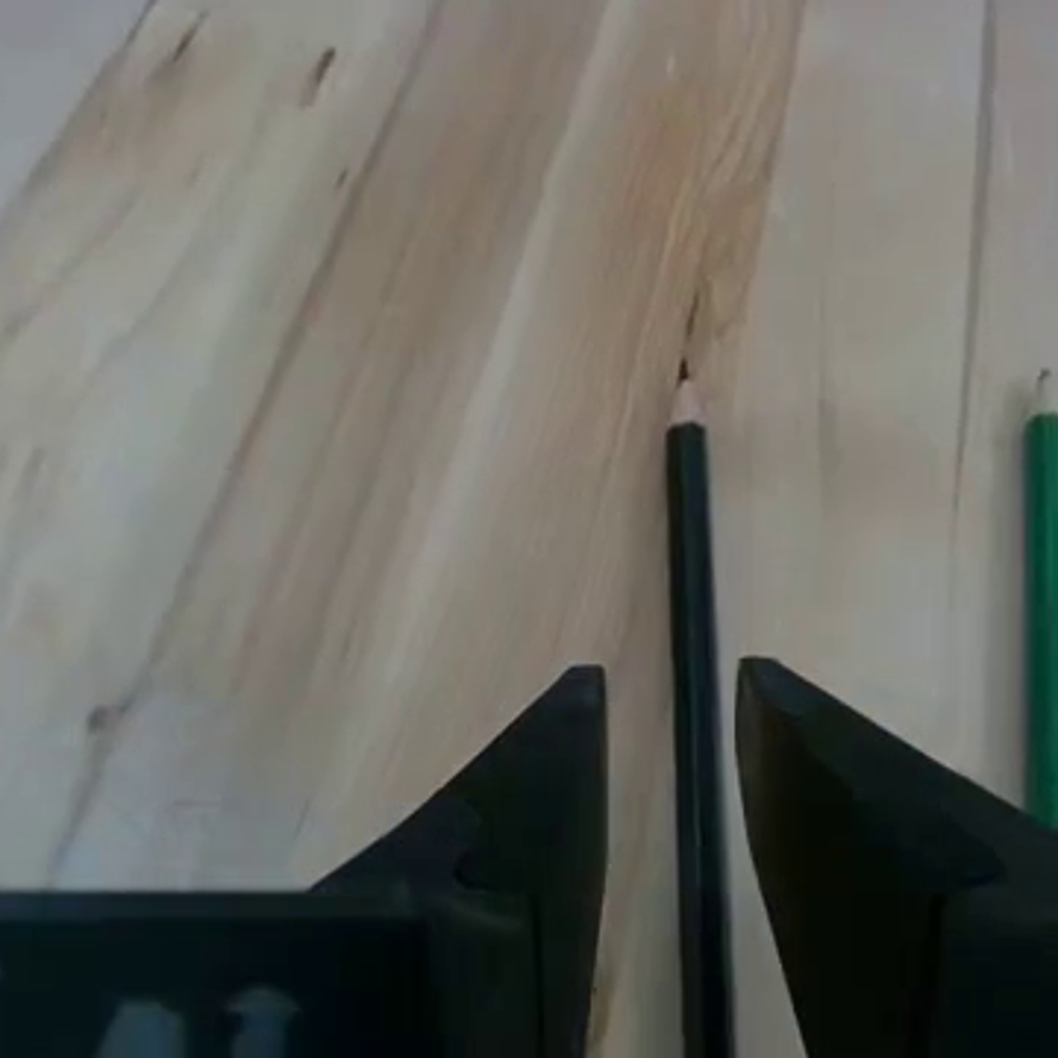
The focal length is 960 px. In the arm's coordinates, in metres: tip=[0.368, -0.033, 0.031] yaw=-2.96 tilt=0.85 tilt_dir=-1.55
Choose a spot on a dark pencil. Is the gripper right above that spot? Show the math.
Dark pencil: at (692, 706)
Spot straight below the gripper: (608, 775)
Offset right in the image ≈ 0.013 m
Offset up in the image ≈ 0.010 m
Image right, in the arm's axes = (cos(yaw), sin(yaw)) = (cos(-2.96), sin(-2.96)) = (-0.984, -0.181)
Image up, in the arm's axes = (-sin(yaw), cos(yaw)) = (0.181, -0.984)
Move = offset right · image right + offset up · image up = 0.013 · (-0.984, -0.181) + 0.010 · (0.181, -0.984) = (-0.011, -0.012) m
New position = tip + move = (0.368, -0.033) + (-0.011, -0.012) = (0.357, -0.045) m
Distance to move = √((-0.011)² + (-0.012)²) = 0.016 m
Lined up (within 0.02 m)? 0.016 < 0.02, so yes
